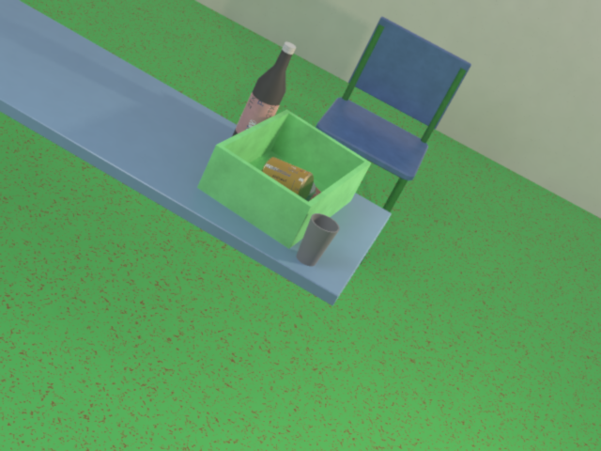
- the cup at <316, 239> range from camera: 2.31 m.
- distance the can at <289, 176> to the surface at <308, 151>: 0.27 m.
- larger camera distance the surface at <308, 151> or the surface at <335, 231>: The surface at <308, 151>.
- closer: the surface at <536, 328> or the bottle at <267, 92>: The bottle at <267, 92>.
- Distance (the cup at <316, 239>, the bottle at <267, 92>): 0.46 m.
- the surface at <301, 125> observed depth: 2.68 m.
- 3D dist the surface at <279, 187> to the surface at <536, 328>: 2.51 m.
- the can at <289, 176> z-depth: 2.45 m.
